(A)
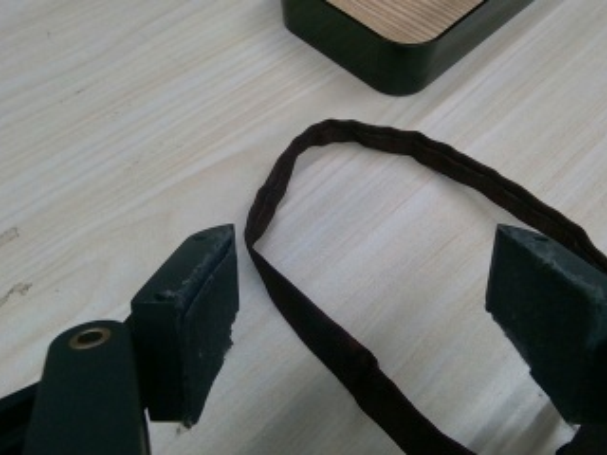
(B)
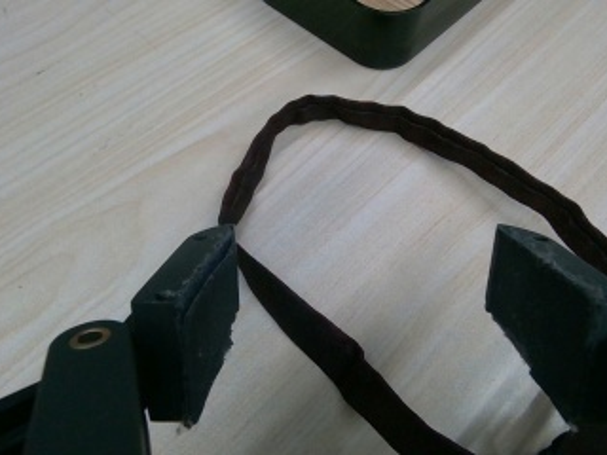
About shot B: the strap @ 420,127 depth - 6.8 in
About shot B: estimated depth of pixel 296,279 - 5.9 in
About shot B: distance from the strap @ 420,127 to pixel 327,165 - 1.7 in
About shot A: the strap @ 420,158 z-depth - 7.2 in
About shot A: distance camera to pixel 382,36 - 7.1 in
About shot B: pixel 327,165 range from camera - 6.7 in
